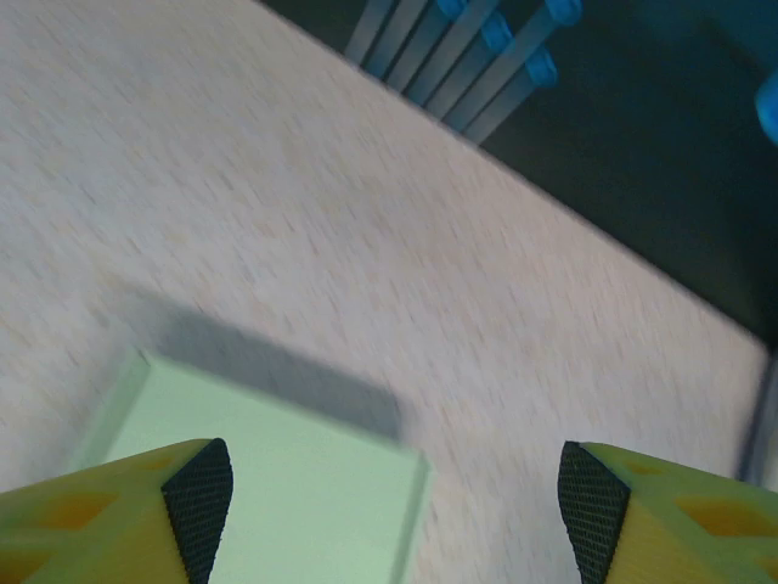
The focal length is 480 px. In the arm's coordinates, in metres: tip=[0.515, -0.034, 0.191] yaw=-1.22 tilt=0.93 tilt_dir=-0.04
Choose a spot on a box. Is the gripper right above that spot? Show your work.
Box: at (293, 487)
Where the gripper would land: (257, 467)
Offset right in the image ≈ 0.017 m
Offset up in the image ≈ -0.008 m
Image right, in the arm's axes = (cos(yaw), sin(yaw)) = (cos(-1.22), sin(-1.22)) = (0.344, -0.939)
Image up, in the arm's axes = (-sin(yaw), cos(yaw)) = (0.939, 0.344)
Move = offset right · image right + offset up · image up = 0.017 · (0.344, -0.939) + (-0.008) · (0.939, 0.344) = (-0.002, -0.019) m
Goal = tip + move = (0.515, -0.034) + (-0.002, -0.019) = (0.513, -0.053) m
Length of the move = √((-0.002)² + (-0.019)²) = 0.019 m
Lined up (within 0.02 m)? 0.019 < 0.02, so yes
